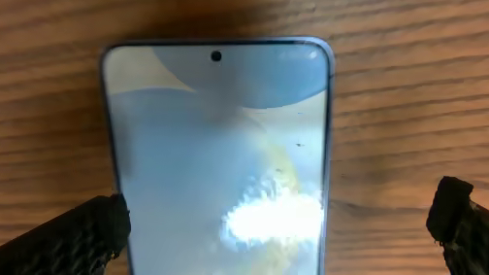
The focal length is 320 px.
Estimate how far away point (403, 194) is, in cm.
12.9
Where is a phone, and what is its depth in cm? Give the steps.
Pixel: (218, 104)
Opposite edges: (113, 156), (328, 156)
Size in the image = 328 - 113 = 215 px
Real size ~ 7.4 cm
Distance from the camera = focal length * real size / size in the image = 320 * 7.4 / 215 = 11.0 cm
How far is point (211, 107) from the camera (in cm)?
10.1
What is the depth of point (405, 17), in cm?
10.9
